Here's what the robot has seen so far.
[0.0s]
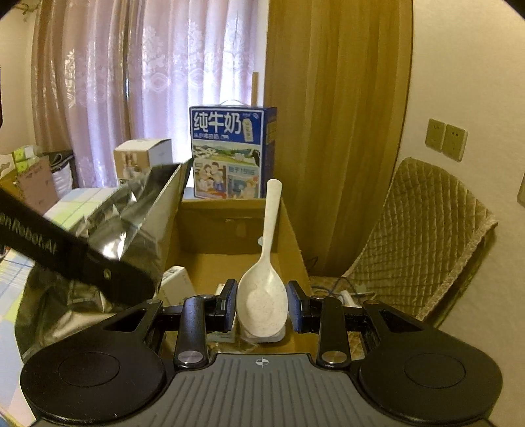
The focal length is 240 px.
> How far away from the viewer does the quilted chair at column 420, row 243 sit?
The camera is separated from the quilted chair at column 420, row 243 by 58.6 centimeters.
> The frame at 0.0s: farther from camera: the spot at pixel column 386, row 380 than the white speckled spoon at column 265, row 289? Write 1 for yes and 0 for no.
0
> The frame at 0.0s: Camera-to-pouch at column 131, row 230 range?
Relative to the camera, the pouch at column 131, row 230 sits at a depth of 13.8 centimeters.
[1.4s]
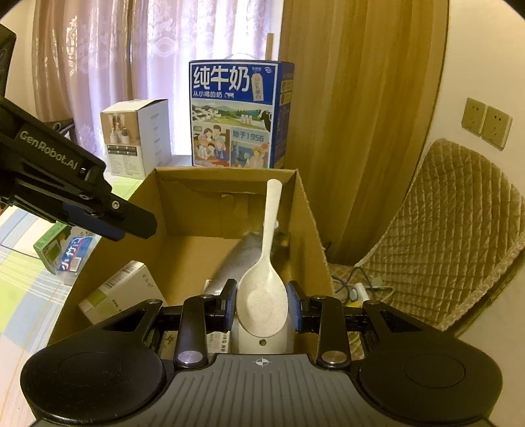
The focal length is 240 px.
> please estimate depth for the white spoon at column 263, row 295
In camera coordinates, the white spoon at column 263, row 295 has a depth of 14.4 centimeters.
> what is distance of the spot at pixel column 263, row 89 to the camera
The range from the camera to the spot at pixel column 263, row 89 is 44.1 centimeters.
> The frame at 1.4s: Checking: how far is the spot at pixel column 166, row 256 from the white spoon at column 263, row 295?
The vector from the spot at pixel column 166, row 256 to the white spoon at column 263, row 295 has a length of 27.2 centimeters.
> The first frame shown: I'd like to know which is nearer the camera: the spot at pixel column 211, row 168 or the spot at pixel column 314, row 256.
Between the spot at pixel column 211, row 168 and the spot at pixel column 314, row 256, the one more in the foreground is the spot at pixel column 211, row 168.
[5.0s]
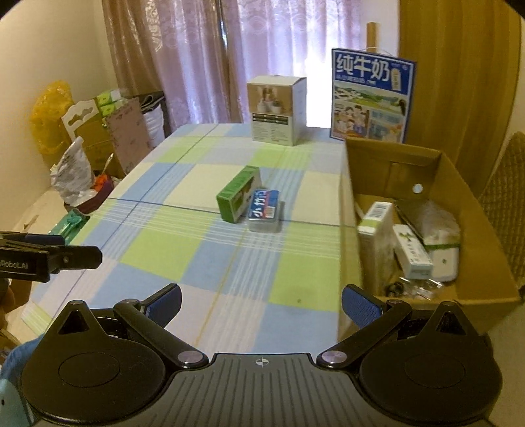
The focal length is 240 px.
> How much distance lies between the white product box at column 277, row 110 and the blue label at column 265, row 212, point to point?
The 3D distance between the white product box at column 277, row 110 and the blue label at column 265, row 212 comes to 33.7 centimeters.
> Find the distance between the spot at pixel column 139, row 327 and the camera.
From the lens, the spot at pixel column 139, row 327 is about 6.7 centimeters away.
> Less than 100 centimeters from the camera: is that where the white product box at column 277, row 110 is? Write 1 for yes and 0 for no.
1
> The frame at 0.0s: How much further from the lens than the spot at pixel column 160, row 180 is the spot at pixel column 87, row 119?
Along the optical axis, the spot at pixel column 87, row 119 is offset behind the spot at pixel column 160, row 180 by 115.6 centimeters.
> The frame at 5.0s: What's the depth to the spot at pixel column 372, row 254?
The spot at pixel column 372, row 254 is at a depth of 26.7 centimeters.
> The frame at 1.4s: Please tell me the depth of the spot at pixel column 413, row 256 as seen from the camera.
Relative to the camera, the spot at pixel column 413, row 256 sits at a depth of 60.3 centimeters.
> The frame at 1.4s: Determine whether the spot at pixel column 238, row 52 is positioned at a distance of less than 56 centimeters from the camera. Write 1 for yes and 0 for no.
0
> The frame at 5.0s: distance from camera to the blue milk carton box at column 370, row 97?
From where the picture was taken, the blue milk carton box at column 370, row 97 is about 53.8 centimeters away.
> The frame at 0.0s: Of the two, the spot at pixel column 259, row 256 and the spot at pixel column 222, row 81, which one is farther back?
Looking at the spot at pixel column 259, row 256 and the spot at pixel column 222, row 81, the one further back is the spot at pixel column 222, row 81.
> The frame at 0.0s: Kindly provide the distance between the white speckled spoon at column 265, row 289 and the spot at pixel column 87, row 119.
The actual distance between the white speckled spoon at column 265, row 289 and the spot at pixel column 87, row 119 is close to 188.8 centimeters.
